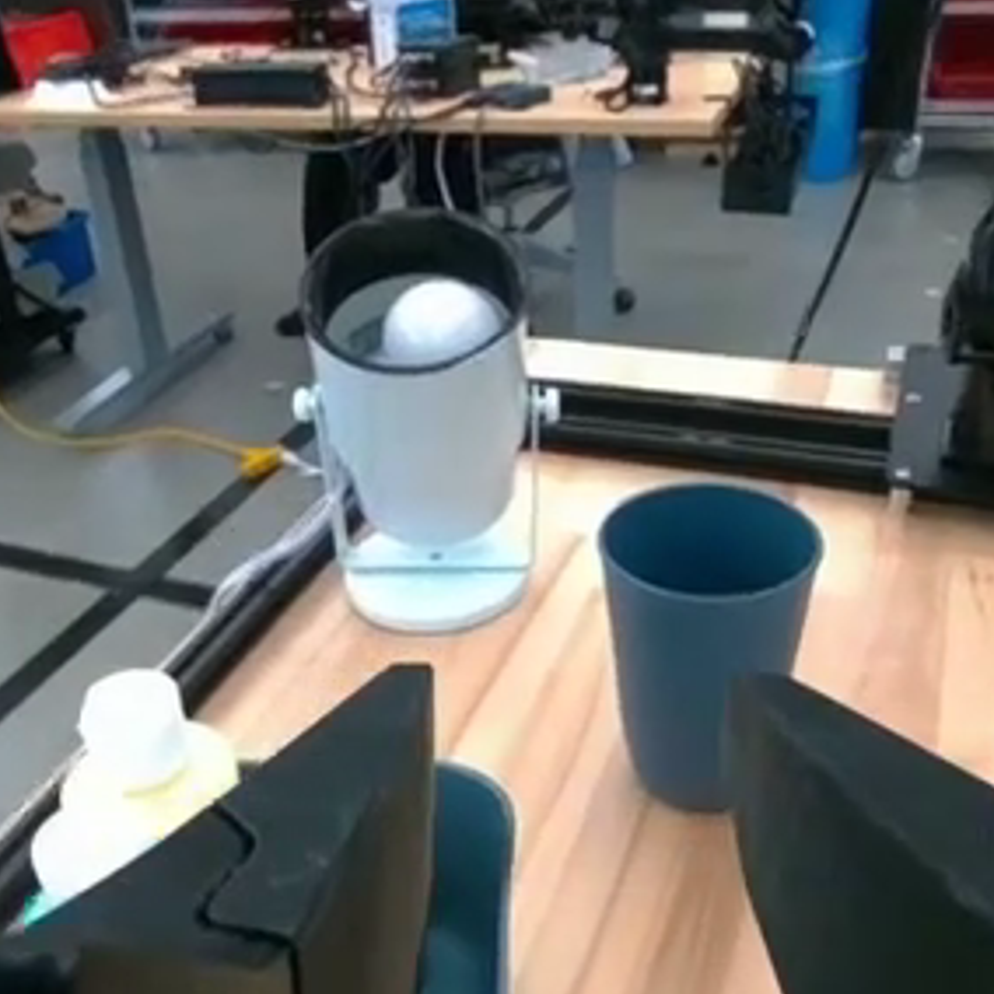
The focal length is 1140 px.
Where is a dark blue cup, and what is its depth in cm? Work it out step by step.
Position in the image: (708, 551)
Edges: (710, 484), (710, 810)
Span in the image = 810 - 484 = 326 px
Actual span ≈ 13.5 cm
Depth = focal length * actual span / span in the image = 1140 * 13.5 / 326 = 47.2 cm
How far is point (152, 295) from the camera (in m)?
2.963
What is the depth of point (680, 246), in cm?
350.9
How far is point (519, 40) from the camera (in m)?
2.184
